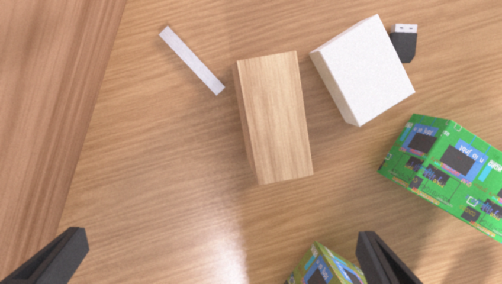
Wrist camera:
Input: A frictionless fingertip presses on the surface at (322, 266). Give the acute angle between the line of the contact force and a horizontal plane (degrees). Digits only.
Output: 0
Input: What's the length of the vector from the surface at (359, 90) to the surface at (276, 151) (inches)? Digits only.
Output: 3.6
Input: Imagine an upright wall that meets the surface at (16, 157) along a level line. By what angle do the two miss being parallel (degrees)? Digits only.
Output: 0
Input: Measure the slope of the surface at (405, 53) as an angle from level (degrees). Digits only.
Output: 3
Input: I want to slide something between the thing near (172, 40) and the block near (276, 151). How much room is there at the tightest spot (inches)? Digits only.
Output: 0.3
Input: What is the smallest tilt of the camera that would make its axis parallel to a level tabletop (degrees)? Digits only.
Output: 78
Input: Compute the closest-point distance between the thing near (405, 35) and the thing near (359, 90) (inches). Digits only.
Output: 0.2
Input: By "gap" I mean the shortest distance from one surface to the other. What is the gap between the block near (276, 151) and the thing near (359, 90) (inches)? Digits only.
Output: 1.1
